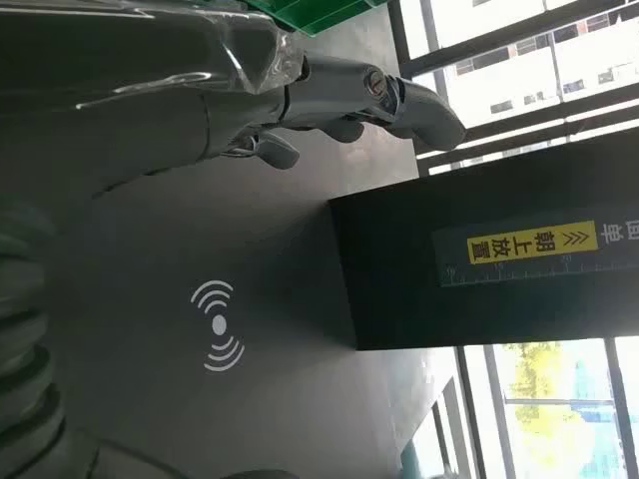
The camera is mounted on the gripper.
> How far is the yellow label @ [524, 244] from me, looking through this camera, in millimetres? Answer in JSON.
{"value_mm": 326}
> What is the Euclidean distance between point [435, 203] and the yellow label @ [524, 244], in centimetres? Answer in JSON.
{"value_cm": 7.9}
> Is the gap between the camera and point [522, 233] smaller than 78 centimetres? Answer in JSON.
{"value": true}
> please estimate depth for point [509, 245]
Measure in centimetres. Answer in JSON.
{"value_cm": 33.2}
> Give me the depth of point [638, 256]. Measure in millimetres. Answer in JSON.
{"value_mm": 288}
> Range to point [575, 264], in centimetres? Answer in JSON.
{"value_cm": 30.9}
